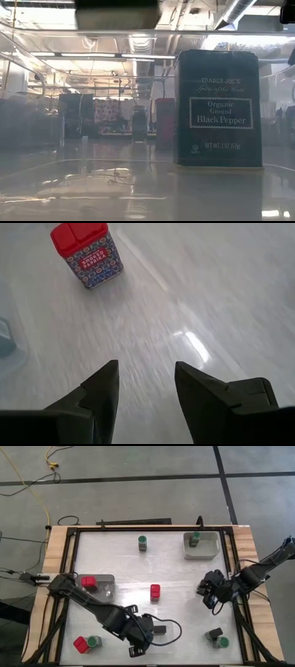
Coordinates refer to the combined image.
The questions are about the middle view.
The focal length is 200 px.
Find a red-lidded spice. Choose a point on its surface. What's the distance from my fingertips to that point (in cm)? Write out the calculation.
Where the fingertips would meet: pixel (149, 368), depth ≈ 10.9 cm
Red-lidded spice: pixel (88, 253), depth ≈ 24.2 cm
Ahead = object depth - fingertip depth = 24.2 - 10.9 = 13.3 cm
Right of the fingertips ≈ -6.1 cm
Down from the fingertips ≈ -11.8 cm
Total distance = √(ahead² + right² + down²) = √(13.3² + (-6.1)² + (-11.8)²) = 18.8 cm
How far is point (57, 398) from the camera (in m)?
0.257
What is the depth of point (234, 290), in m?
0.253
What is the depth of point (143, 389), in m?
0.236
